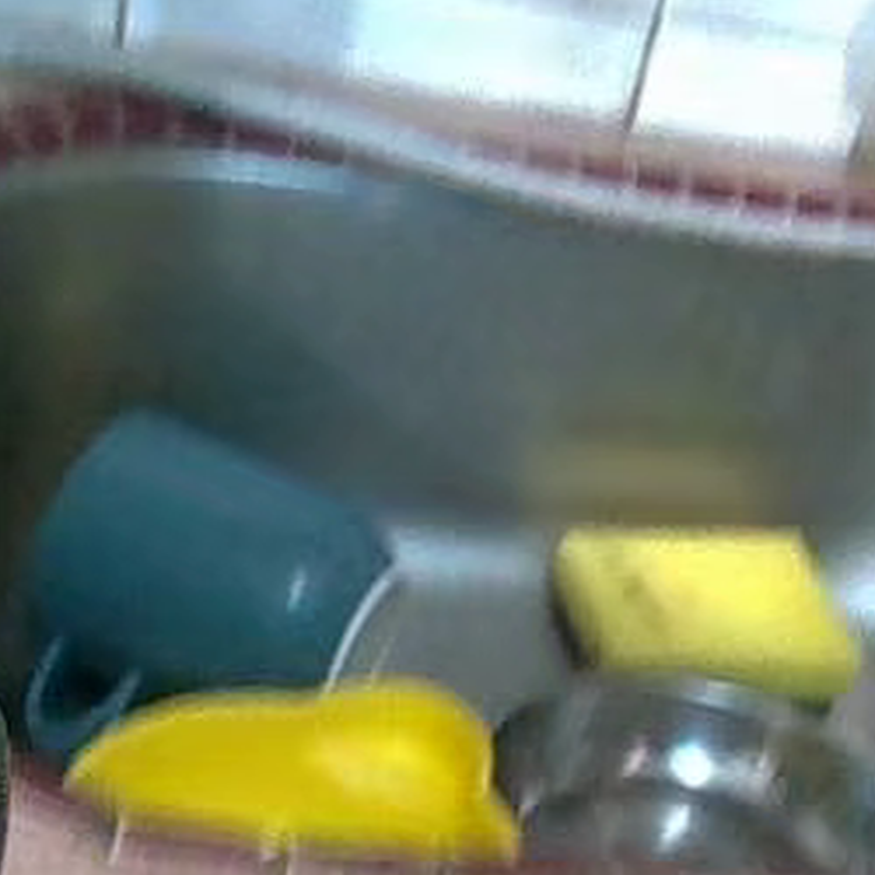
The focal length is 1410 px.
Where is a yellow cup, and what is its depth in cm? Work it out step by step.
Position in the image: (292, 768)
Opposite edges: (75, 757), (495, 774)
Size in the image = sqrt((495 - 75)^2 + (774 - 757)^2) = 420 px
Actual size: about 10.4 cm
Depth = focal length * actual size / size in the image = 1410 * 10.4 / 420 = 34.9 cm
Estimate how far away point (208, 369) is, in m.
0.47
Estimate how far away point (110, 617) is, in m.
0.41
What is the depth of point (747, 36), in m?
0.52
